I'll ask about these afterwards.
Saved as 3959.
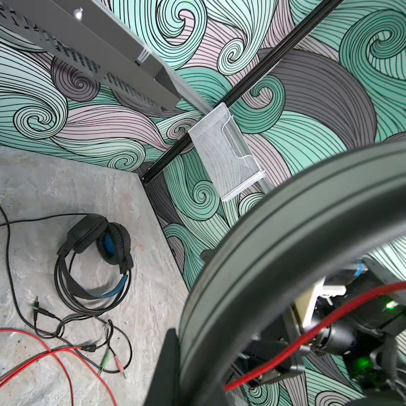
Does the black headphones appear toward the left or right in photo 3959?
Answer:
left
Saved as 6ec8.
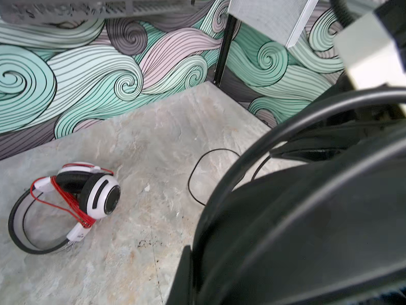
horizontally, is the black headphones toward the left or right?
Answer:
left
